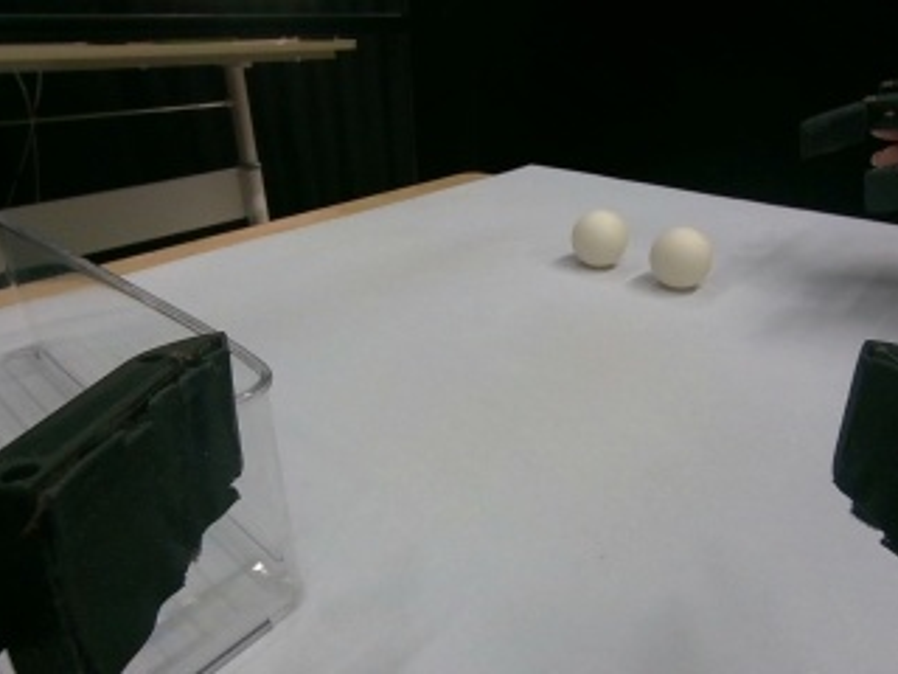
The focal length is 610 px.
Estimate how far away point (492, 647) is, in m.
0.175
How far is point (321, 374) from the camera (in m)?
0.309
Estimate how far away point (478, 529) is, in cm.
21.6
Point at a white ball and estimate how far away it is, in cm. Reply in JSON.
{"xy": [680, 254], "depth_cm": 38.7}
